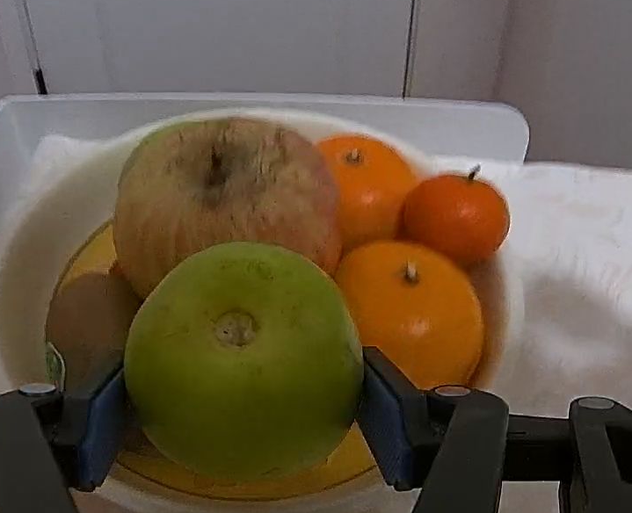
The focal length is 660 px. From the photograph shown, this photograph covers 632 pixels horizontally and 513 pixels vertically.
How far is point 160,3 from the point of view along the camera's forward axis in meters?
1.143

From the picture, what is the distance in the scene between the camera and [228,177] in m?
0.187

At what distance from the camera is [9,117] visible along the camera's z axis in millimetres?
303

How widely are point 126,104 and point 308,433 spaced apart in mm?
234

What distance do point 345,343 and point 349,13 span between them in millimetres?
1139

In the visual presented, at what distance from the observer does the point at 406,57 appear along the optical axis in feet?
4.044

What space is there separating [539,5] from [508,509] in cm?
99.1

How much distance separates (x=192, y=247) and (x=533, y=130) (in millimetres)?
1019

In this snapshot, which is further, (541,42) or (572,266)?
(541,42)

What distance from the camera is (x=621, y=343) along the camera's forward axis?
25.8 centimetres

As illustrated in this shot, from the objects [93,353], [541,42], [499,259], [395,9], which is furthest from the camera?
[395,9]

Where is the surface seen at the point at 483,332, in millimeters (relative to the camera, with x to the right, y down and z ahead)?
(57, 26, 216)

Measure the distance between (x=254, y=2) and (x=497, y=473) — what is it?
118.4 cm

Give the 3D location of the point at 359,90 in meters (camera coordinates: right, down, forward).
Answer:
(0.090, -0.331, 1.289)

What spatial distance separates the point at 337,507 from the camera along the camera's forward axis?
6.84 inches

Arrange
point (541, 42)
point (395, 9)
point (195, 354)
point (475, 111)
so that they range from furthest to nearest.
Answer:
point (395, 9), point (541, 42), point (475, 111), point (195, 354)

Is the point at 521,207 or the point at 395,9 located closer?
the point at 521,207

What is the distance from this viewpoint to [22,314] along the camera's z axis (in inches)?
9.07

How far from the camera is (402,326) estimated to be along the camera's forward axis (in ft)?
0.655

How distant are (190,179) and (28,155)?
0.170 meters

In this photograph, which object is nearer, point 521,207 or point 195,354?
point 195,354

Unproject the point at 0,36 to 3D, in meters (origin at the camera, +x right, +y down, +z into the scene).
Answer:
(-0.630, -0.442, 1.157)

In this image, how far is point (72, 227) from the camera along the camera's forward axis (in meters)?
0.269
